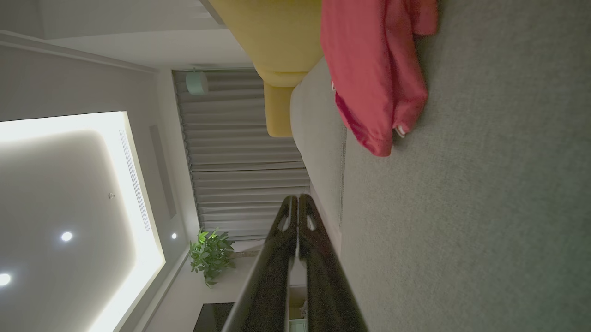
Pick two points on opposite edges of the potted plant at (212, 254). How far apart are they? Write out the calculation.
Actual span ≈ 72.1 cm
Opposite edges: (192, 271), (229, 240)
Apparent span = sqrt((229 - 192)^2 + (271 - 240)^2) = 48 px
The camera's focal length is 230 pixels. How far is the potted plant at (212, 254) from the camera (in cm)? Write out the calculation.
Distance = focal length * actual span / apparent span = 230 * 72.1 / 48 = 345.5 cm
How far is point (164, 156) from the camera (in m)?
3.528
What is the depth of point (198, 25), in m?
1.520
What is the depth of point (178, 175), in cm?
378.5
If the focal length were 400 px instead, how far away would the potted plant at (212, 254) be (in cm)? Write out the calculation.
Distance = focal length * actual span / apparent span = 400 * 72.1 / 48 = 600.8 cm
